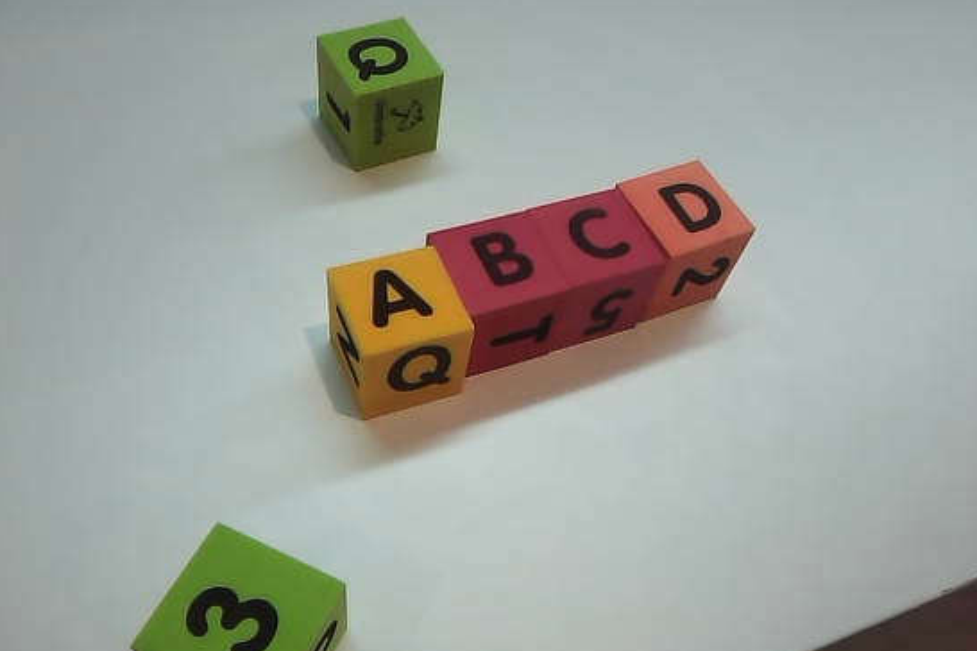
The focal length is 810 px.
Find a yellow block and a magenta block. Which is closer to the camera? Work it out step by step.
Yellow block: at (401, 322), depth ≈ 34.1 cm
Magenta block: at (603, 249), depth ≈ 37.6 cm
Depths: 34.1 < 37.6
Answer: yellow block
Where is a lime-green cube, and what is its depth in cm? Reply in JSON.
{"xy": [382, 81], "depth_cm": 42.0}
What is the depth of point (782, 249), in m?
0.461
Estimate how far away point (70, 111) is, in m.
0.454
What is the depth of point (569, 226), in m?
0.382
